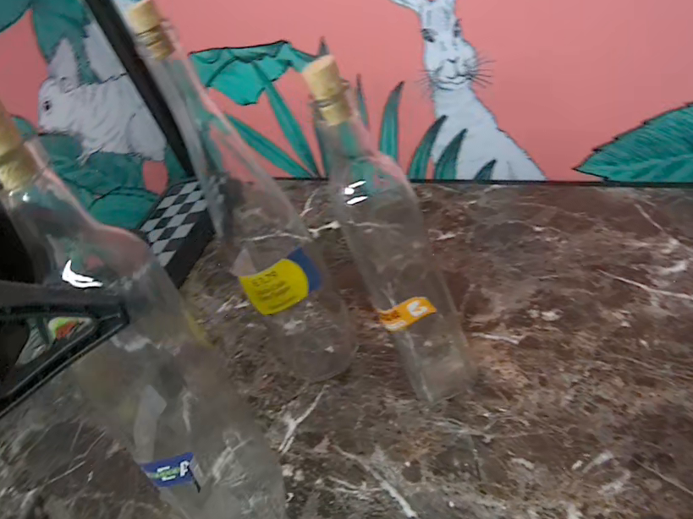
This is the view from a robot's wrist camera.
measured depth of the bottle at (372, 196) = 14.5 inches.
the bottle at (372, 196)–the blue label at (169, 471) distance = 7.5 inches.
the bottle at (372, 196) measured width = 2.1 inches.
